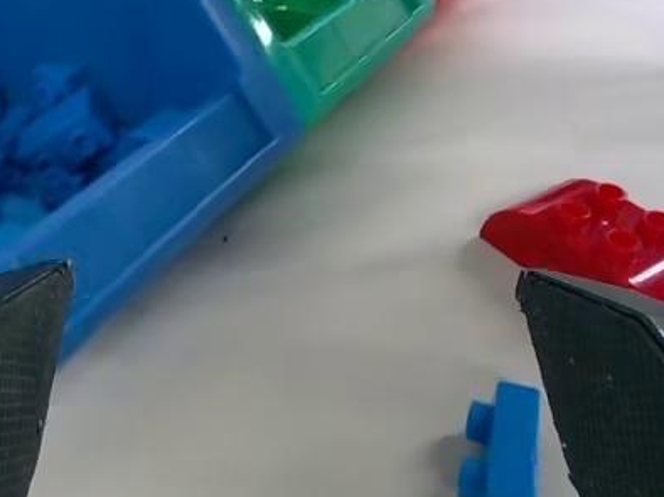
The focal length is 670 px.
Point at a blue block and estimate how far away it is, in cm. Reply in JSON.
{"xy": [501, 462], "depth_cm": 14.4}
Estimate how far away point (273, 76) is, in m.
0.213
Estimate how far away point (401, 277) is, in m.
0.210
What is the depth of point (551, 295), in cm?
9.4
